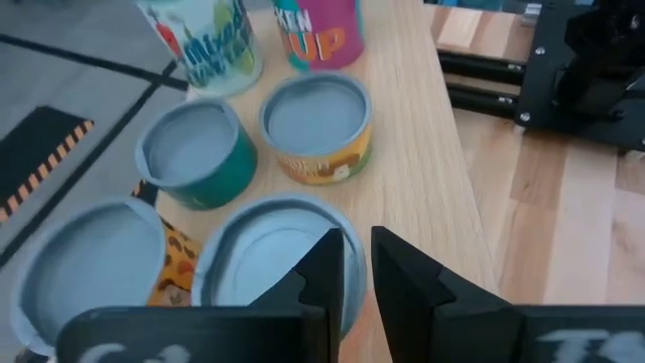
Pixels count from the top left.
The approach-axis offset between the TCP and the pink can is 138 mm.
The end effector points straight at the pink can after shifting 14 mm left and 82 mm up.
